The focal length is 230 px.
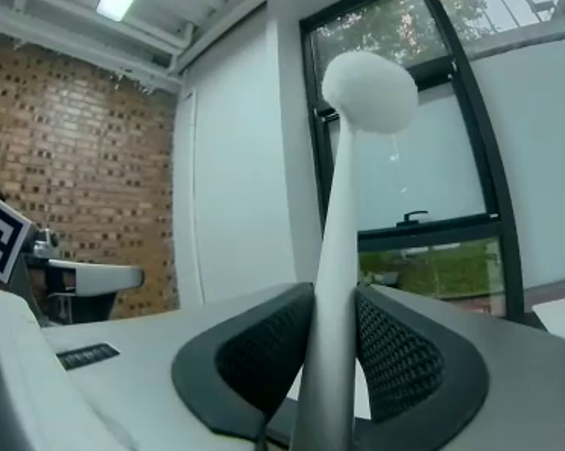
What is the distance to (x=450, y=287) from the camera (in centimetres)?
116.9

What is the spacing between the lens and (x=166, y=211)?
2489 millimetres

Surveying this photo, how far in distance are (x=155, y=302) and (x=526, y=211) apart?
9.959 feet

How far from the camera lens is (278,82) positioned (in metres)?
1.401

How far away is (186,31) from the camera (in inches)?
80.20

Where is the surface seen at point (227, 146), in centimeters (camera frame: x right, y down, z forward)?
(-46.5, -61.6, 180.0)

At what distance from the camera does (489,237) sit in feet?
3.078

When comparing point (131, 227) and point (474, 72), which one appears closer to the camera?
point (474, 72)

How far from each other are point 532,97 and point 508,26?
0.583 meters

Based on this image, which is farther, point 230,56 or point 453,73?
point 230,56

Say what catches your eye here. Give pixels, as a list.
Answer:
- handle (333, 354)

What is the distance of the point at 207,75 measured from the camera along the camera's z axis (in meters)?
2.112

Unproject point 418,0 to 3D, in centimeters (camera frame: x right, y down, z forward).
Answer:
(97.5, -167.9, 99.6)

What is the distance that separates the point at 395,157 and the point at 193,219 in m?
1.746

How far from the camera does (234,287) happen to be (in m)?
1.728

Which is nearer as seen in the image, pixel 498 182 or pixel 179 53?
pixel 498 182

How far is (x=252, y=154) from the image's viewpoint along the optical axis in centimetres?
158.7

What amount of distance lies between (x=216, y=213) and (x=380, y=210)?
1.241m
